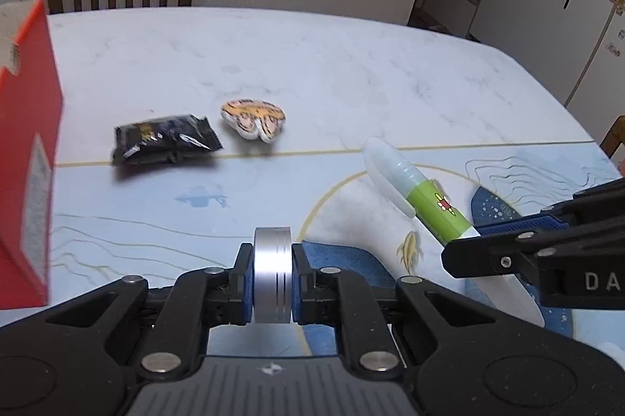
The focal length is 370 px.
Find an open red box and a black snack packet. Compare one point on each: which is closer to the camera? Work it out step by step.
Open red box: at (26, 150), depth ≈ 19.1 cm
Black snack packet: at (165, 143), depth ≈ 26.0 cm
Depths: 19.1 < 26.0
Closer: open red box
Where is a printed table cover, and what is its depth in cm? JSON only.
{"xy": [324, 71], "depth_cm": 41.3}
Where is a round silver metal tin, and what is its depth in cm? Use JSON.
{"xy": [271, 274], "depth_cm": 12.0}
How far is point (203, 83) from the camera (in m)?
0.362
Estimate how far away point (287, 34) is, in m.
0.468
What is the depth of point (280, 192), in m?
0.275
